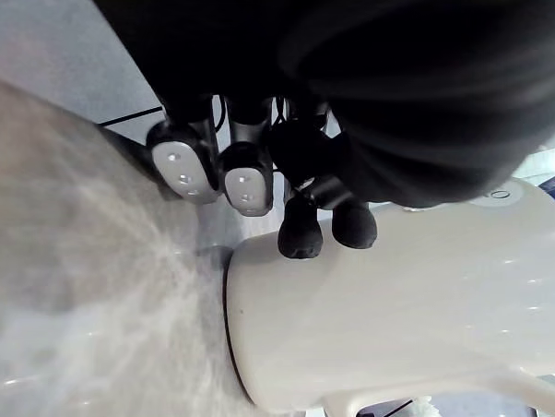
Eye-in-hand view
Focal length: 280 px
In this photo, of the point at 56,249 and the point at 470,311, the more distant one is the point at 470,311.
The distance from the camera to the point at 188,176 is 9.9 centimetres.
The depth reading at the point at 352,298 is 11.7 centimetres.
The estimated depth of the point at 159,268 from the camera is 9.2 centimetres.
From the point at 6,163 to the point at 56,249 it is 1.9 centimetres.
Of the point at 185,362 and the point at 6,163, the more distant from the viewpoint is the point at 185,362.
